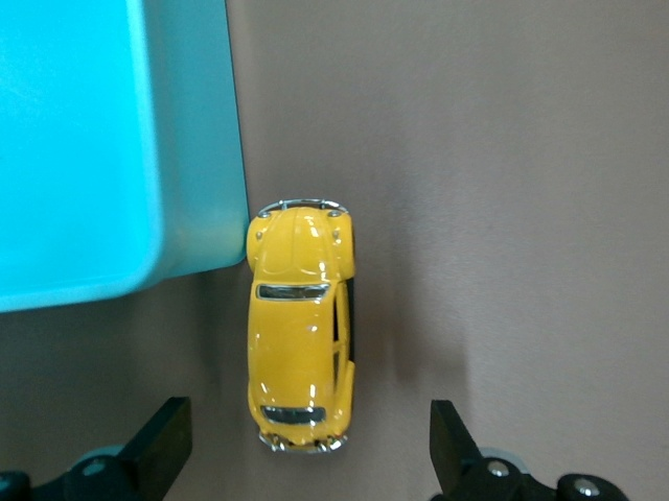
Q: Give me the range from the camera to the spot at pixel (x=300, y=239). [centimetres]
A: Approximately 16.9 cm
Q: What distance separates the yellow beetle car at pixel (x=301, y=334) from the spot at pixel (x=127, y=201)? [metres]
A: Approximately 0.118 m
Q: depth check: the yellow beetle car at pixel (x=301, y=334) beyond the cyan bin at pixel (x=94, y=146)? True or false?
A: False
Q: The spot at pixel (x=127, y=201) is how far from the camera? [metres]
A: Approximately 0.205 m
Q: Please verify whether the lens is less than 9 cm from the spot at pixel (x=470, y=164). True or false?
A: False
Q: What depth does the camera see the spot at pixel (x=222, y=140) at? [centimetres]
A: Approximately 16.3 cm
